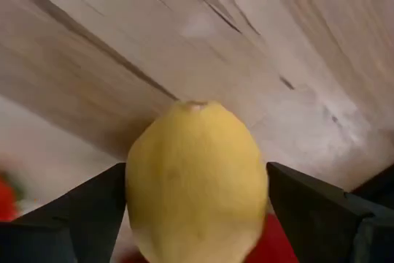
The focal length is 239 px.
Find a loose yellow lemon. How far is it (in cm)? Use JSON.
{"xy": [195, 182], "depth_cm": 7.8}
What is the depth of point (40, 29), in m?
0.085
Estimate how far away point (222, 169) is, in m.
0.078
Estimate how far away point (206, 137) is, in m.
0.078
